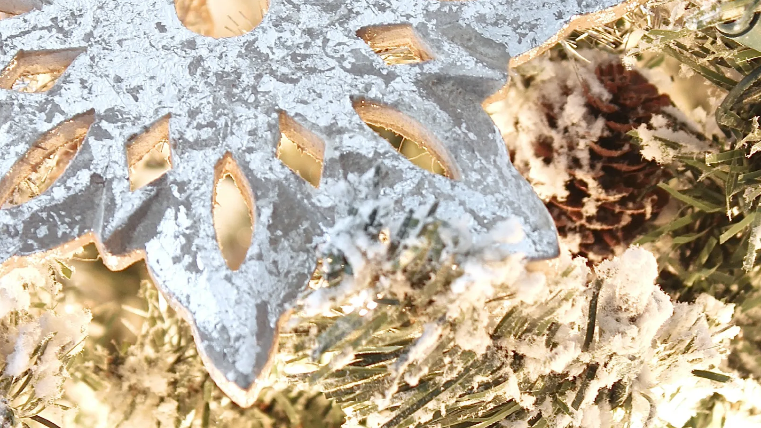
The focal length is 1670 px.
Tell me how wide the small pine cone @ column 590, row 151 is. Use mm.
31 mm
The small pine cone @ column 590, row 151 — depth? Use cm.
26.3 cm
